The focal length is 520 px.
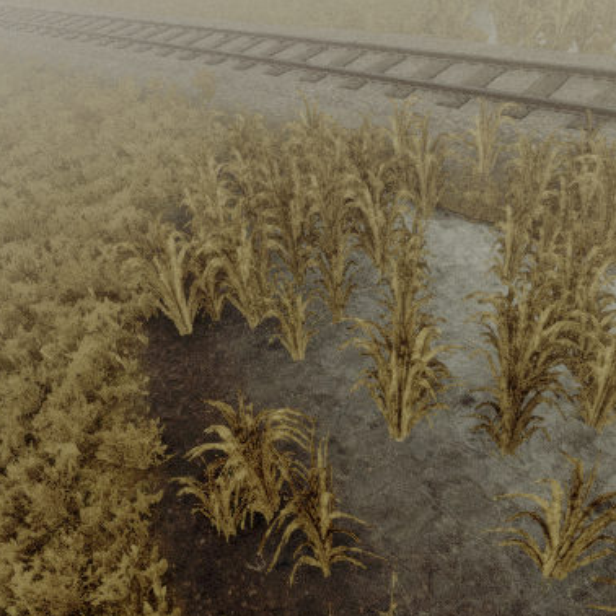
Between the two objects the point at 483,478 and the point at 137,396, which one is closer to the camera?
the point at 483,478

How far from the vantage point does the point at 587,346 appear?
19.0ft

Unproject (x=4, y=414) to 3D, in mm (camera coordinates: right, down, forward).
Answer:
(-3799, 1310, 6407)

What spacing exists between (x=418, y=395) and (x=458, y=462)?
0.83 metres

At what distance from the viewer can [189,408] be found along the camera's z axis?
21.5ft

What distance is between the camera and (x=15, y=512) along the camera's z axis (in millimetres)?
5630

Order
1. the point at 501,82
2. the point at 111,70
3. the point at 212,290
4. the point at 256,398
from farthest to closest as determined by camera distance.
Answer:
1. the point at 111,70
2. the point at 501,82
3. the point at 212,290
4. the point at 256,398

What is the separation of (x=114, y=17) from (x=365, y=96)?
45.5 feet

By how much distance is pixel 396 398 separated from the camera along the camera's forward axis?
17.7 ft

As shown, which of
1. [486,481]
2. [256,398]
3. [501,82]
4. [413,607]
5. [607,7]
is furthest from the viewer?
[607,7]

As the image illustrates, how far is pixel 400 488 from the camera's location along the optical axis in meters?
5.55

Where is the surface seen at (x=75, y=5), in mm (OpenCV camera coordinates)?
(-11741, -15294, 24678)

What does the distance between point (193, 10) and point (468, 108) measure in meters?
14.8

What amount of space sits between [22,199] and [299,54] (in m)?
7.84

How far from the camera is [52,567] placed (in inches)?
198

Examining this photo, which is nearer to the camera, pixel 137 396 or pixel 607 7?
pixel 137 396

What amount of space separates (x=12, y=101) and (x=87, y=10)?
10483 mm

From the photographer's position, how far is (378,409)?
6.25 metres

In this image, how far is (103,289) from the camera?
8.40m

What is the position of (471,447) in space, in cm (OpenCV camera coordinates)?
(173, 146, 580)

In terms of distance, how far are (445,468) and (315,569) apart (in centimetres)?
167

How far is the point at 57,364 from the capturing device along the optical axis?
7.27m

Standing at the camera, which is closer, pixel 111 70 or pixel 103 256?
pixel 103 256
